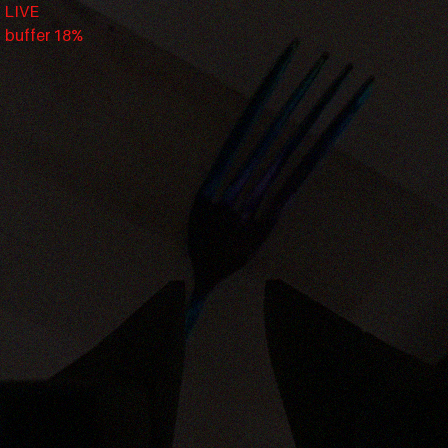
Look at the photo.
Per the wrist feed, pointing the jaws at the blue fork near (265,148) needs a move up.
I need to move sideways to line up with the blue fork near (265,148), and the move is 0.8 centimeters to the right.
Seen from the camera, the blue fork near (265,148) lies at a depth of 10.5 centimeters.
